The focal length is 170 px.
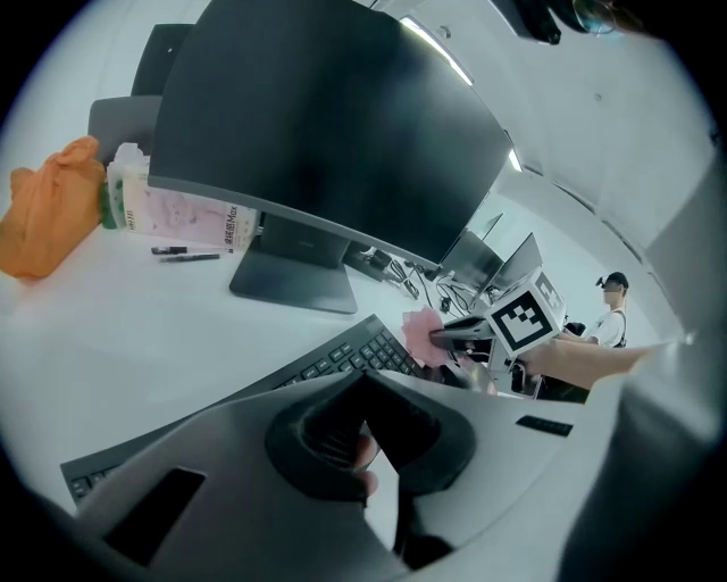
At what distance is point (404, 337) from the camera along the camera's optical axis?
1.074 ft

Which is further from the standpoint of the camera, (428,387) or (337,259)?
(337,259)

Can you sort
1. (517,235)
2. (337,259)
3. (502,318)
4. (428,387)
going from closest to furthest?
1. (428,387)
2. (502,318)
3. (337,259)
4. (517,235)

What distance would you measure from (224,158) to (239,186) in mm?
41

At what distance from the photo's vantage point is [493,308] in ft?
0.548

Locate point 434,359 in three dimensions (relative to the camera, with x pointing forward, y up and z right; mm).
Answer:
(272, -120, 125)

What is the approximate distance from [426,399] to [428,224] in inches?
11.58

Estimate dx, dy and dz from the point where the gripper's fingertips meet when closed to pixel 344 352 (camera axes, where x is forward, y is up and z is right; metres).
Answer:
(0.100, -0.026, -0.030)

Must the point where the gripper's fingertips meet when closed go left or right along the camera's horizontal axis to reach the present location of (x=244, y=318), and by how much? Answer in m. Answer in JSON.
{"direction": "left", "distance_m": 0.162}

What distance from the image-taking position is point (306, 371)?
0.167 metres

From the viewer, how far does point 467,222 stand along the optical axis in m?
0.310

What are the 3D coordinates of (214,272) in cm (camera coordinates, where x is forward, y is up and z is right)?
(22.3, 2.9, -23.4)

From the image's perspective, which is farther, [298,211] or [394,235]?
[394,235]

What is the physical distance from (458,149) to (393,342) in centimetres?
33.5

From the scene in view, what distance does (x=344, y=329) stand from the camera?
27.5 cm

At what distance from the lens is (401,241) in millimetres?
299

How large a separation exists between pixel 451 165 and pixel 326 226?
22.8 cm

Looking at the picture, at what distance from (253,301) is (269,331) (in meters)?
0.055

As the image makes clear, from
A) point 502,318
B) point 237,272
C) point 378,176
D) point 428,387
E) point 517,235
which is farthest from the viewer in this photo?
point 517,235

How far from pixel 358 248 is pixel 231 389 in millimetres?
410

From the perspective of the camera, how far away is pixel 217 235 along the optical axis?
0.827ft

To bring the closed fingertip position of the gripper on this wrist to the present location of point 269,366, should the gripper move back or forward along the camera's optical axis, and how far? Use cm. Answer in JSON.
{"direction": "forward", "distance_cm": 6.4}

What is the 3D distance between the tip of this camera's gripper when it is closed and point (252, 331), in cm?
16.8

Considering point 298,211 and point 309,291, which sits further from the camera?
point 309,291

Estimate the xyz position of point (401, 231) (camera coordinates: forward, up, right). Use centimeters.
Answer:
(28.5, 10.2, 6.9)

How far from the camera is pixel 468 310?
2.083 ft

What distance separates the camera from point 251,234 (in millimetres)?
288
